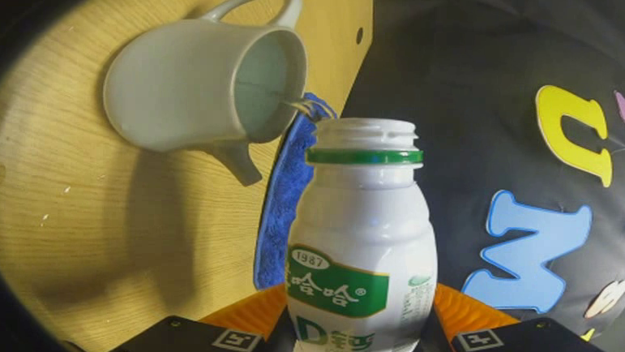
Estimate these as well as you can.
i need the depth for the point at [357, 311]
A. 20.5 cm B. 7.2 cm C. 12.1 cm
B
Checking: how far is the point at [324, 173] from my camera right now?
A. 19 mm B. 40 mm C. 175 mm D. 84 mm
D
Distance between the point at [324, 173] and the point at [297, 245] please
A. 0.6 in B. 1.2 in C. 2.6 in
B
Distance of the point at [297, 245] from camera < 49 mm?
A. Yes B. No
B
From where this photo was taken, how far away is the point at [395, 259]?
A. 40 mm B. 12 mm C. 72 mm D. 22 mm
C
